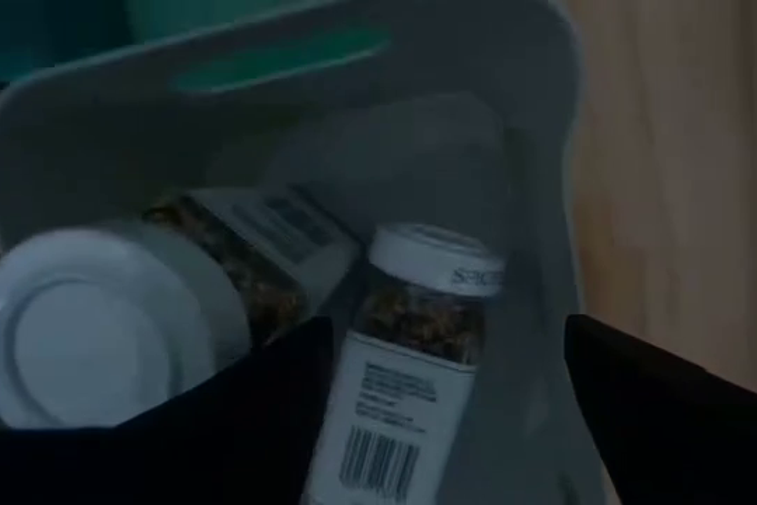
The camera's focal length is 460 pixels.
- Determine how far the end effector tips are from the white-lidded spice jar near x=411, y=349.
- ~0.023 meters.
